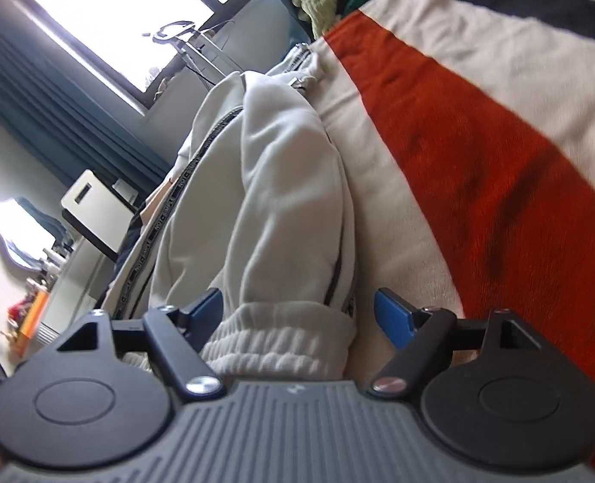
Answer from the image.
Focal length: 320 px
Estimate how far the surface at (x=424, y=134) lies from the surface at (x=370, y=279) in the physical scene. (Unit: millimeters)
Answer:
119 millimeters
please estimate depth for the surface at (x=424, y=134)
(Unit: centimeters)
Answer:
21.9 centimeters
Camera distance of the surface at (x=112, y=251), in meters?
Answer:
1.281 meters
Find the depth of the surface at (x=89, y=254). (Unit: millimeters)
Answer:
1318 millimeters
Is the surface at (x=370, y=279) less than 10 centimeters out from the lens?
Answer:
no
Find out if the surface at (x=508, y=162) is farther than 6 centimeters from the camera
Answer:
yes
